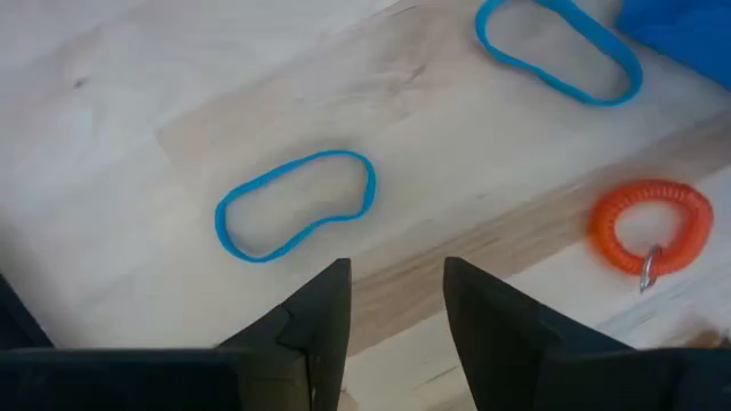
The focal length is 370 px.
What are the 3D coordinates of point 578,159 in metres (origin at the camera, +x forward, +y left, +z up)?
(0.166, -0.095, 0.022)

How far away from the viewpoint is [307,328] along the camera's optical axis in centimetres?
6.4

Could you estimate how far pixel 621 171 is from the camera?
0.551 feet

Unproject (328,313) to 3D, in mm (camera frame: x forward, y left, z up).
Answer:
(71, 8, -20)

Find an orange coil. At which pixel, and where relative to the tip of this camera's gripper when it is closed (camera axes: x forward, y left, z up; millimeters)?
[651,230], offset (63, -124, 9)

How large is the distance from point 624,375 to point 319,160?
133 millimetres

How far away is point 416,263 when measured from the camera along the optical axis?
169 mm

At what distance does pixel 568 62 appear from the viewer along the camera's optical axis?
159mm

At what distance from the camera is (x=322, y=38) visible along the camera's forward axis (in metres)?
0.151

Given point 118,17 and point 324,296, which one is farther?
point 118,17

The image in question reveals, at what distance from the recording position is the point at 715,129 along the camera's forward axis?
16.7 centimetres

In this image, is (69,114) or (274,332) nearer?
(274,332)

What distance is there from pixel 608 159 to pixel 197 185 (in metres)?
0.183

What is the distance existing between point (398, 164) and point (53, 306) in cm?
16.5

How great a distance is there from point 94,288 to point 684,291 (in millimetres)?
277

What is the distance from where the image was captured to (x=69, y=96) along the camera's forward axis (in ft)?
0.488

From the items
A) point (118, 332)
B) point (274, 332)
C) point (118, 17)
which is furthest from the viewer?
point (118, 332)

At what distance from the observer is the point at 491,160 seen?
16.3 cm
